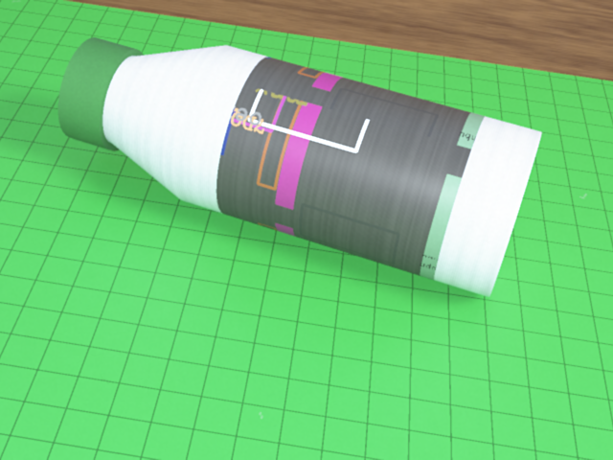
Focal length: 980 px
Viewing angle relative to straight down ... 51 degrees
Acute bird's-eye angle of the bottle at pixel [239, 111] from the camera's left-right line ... 19 degrees
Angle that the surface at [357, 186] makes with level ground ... 66 degrees
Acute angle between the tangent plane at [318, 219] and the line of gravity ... 7 degrees
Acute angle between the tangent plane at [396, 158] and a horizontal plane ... 42 degrees
